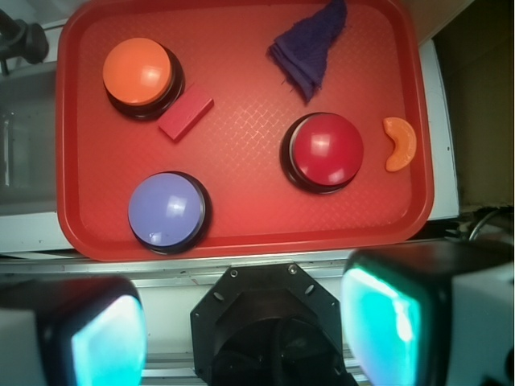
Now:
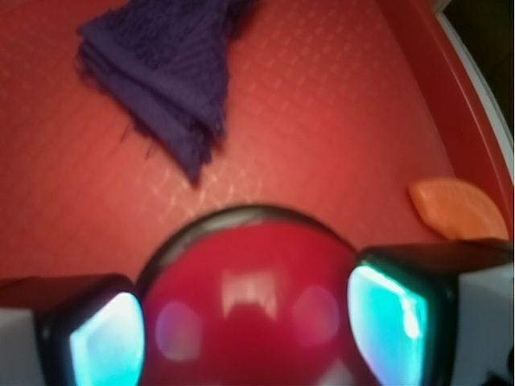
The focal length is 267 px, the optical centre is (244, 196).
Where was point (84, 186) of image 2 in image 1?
[267, 98]
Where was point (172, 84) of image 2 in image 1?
[306, 67]
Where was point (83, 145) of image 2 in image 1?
[268, 83]
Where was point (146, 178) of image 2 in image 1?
[289, 99]
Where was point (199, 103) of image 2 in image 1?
[314, 75]
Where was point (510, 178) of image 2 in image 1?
[428, 121]
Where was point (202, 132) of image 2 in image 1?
[312, 85]
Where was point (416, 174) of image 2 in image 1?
[389, 114]
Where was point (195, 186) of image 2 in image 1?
[305, 105]
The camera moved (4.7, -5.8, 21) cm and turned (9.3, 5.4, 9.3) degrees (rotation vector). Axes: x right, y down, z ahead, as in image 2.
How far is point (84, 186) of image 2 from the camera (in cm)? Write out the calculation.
In image 1: (267, 98)
Lens distortion: small
With the camera's turn undone = (267, 98) rotated by (-9.3, -5.4, -9.3) degrees = (229, 144)
Parallax in x = 229 − 84 = 145 px
Pixels from centre = 229 − 244 = -15 px
Depth = (focal length × move right − pixels from centre × move ahead) ÷ parallax = (267 × 4.7 − (-15) × 21) ÷ 145 = (1254.9 − (-315)) ÷ 145 = 1569.9 ÷ 145 = 10.8 cm
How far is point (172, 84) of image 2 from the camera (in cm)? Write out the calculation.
In image 1: (306, 67)
Lens distortion: small
With the camera's turn undone = (306, 67) rotated by (-9.3, -5.4, -9.3) degrees = (260, 113)
Parallax in x = 260 − 172 = 88 px
Pixels from centre = 260 − 244 = 16 px
Depth = (focal length × move right − pixels from centre × move ahead) ÷ parallax = (267 × 4.7 − 16 × 21) ÷ 88 = (1254.9 − 336) ÷ 88 = 918.9 ÷ 88 = 10.4 cm
